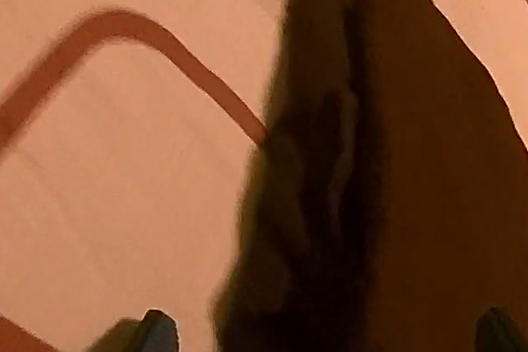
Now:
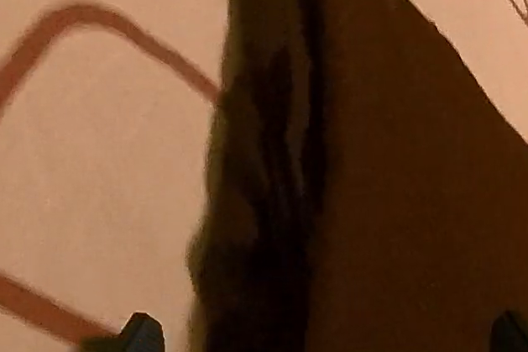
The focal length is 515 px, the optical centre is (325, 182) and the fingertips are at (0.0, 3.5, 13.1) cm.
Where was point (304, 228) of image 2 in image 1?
[341, 294]
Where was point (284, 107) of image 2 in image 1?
[329, 152]
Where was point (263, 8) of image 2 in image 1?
[315, 38]
